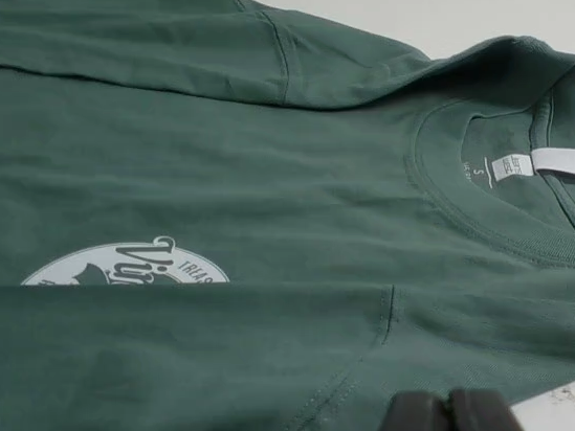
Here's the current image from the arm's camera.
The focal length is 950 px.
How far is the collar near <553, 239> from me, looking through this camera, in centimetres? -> 39.7
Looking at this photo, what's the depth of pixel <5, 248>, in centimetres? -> 37.8
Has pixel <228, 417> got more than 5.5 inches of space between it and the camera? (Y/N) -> Y
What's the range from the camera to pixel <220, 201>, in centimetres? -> 40.9
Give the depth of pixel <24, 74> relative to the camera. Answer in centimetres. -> 49.0
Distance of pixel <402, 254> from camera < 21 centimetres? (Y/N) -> N
